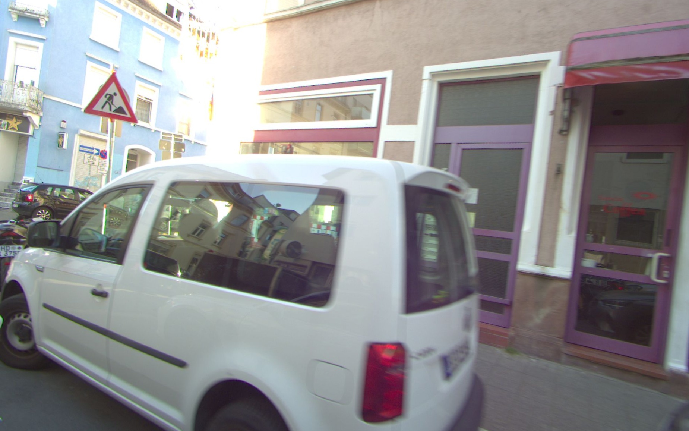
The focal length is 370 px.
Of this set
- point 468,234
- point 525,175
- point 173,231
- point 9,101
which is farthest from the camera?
point 9,101

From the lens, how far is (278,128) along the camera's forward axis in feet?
23.5

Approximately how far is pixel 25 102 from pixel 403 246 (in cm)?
2157

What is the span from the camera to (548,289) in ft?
15.0

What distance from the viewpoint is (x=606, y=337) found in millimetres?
5179

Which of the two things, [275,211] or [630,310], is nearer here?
[275,211]

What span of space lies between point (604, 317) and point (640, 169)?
11.9ft

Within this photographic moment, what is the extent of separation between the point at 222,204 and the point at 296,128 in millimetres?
5011

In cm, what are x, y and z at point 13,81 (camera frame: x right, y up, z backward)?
(-1482, 575, -1671)

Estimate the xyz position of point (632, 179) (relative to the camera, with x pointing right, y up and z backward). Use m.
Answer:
(6.20, 0.74, -7.90)

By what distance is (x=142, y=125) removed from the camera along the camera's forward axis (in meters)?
20.3

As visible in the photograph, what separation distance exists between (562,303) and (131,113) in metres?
7.23

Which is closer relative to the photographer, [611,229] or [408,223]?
[408,223]

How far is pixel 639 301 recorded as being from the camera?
6.02 metres

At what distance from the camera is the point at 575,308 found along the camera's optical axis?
463cm

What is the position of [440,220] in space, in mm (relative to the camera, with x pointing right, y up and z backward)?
(484, -24, -1859)

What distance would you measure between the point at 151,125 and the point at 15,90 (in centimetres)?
578

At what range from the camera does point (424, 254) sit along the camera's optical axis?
5.15 ft

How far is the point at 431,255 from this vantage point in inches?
67.2

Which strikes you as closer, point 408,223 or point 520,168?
point 408,223

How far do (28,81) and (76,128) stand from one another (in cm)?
262

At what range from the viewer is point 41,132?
1679 cm

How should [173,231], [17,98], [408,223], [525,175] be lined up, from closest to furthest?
[408,223] < [173,231] < [525,175] < [17,98]
